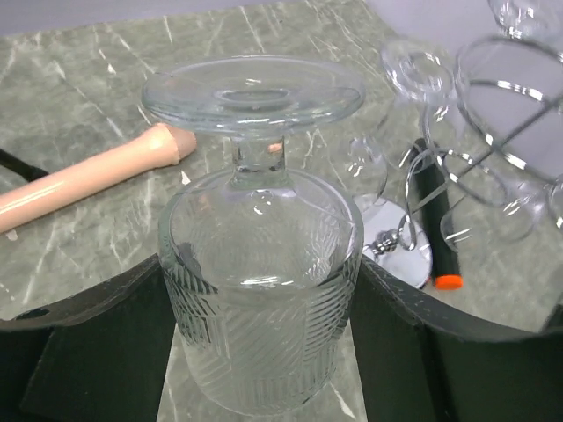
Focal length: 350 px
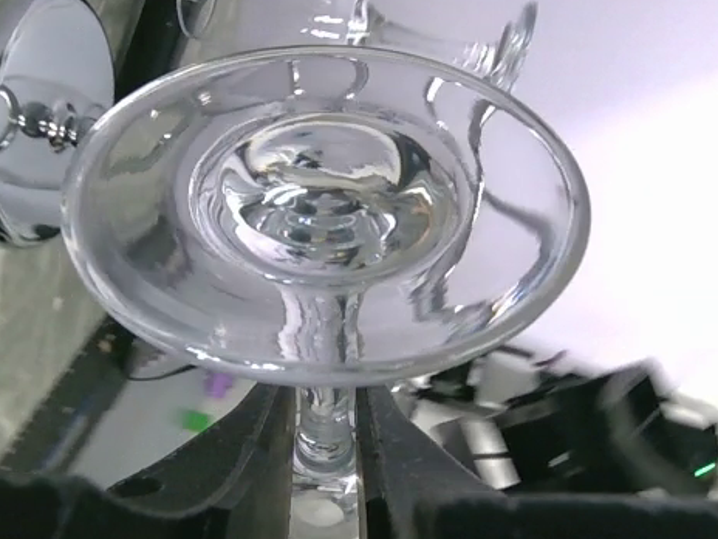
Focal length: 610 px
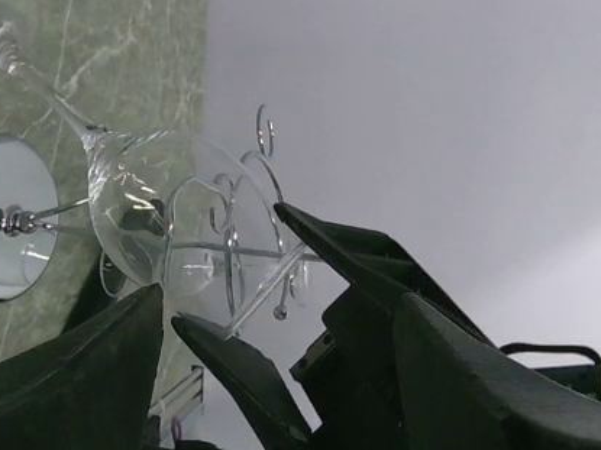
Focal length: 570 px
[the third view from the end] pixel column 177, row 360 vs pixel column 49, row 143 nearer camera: Pixel column 177, row 360.
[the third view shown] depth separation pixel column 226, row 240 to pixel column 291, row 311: 703mm.
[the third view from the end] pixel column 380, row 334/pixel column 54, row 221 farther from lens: Pixel column 54, row 221.
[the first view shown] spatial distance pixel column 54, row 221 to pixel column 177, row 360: 184mm.
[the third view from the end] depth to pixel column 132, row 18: 513mm.
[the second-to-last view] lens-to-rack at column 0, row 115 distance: 290mm.
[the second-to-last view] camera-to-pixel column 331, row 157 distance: 160mm.
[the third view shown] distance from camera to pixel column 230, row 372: 261mm.
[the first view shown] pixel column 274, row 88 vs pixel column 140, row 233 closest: Pixel column 274, row 88.
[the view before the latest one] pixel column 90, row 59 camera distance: 358mm.
